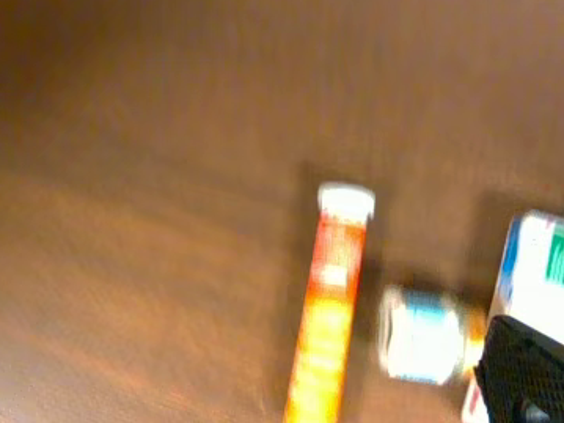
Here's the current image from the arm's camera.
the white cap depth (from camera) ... 30 centimetres
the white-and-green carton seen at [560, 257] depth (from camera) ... 28 centimetres
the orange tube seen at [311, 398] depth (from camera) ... 27 centimetres
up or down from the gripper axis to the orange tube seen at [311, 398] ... down
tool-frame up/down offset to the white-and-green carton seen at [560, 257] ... 10 centimetres down
